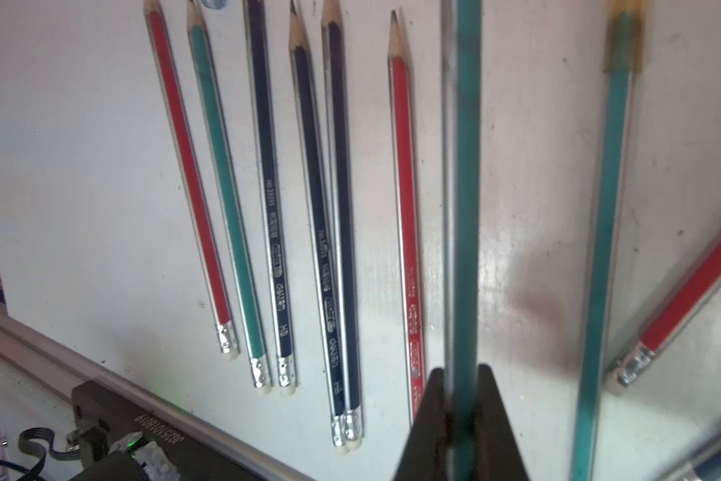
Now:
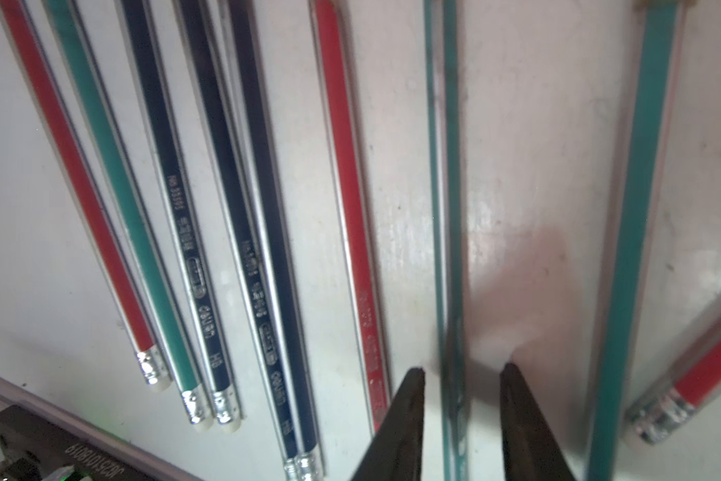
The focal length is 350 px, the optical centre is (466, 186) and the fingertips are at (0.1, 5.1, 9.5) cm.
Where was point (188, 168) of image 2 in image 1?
[280, 174]
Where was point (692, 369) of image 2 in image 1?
[653, 326]
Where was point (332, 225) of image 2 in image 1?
[388, 219]
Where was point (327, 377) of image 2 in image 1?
[373, 345]
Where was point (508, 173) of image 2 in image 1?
[521, 180]
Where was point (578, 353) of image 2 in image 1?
[571, 317]
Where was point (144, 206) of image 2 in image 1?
[240, 204]
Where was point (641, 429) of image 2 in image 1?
[617, 375]
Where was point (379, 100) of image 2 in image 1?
[430, 128]
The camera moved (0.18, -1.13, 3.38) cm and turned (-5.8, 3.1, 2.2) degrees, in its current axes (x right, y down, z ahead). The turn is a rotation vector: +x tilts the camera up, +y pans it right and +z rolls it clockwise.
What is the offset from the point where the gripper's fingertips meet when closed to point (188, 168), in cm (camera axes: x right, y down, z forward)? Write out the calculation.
In image 1: (280, 174)
Lens distortion: small
Corrected for the turn = (280, 174) rotated by (5.8, -3.1, -2.2) degrees = (252, 145)
Shift in x = 252 - 188 = 64 px
Pixels from centre = 252 - 466 = -214 px
Depth = (focal length × move right - pixels from centre × move ahead) / shift = (350 × 0.18 - (-214) × 3.38) / 64 = (63 - (-723.32)) / 64 = 786.32 / 64 = 12.3 cm
Right of the camera = (x - centre x) × depth / focal length = (188 - 466) × 12.3 / 350 = -9.8 cm
Down from the camera = (y - centre y) × depth / focal length = (168 - 186) × 12.3 / 350 = -0.6 cm
Offset = (right, down, depth) - fingertips = (-9.8, -0.6, 12.3) - (0.1, 5.1, 9.5) = (-9.9, -5.7, 2.8) cm
If I closed now, would that point be between the fingertips? no
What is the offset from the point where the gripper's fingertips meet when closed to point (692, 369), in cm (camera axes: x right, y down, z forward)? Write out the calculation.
In image 1: (653, 326)
Lens distortion: small
Corrected for the turn = (653, 326) rotated by (5.8, -3.1, -2.2) degrees = (628, 277)
Shift in y = 277 - 369 = -92 px
Pixels from centre = 277 - 186 = 91 px
Depth = (focal length × move down - pixels from centre × move ahead) / shift = (350 × (-1.13) - 91 × 3.38) / (-92) = (-395.5 - 307.58) / (-92) = -703.08 / (-92) = 7.6 cm
Right of the camera ≈ 5.0 cm
Down from the camera ≈ 3.7 cm
Offset = (right, down, depth) - fingertips = (5.0, 3.7, 7.6) - (0.1, 5.1, 9.5) = (4.9, -1.4, -1.9) cm
If I closed now, would that point be between the fingertips? no
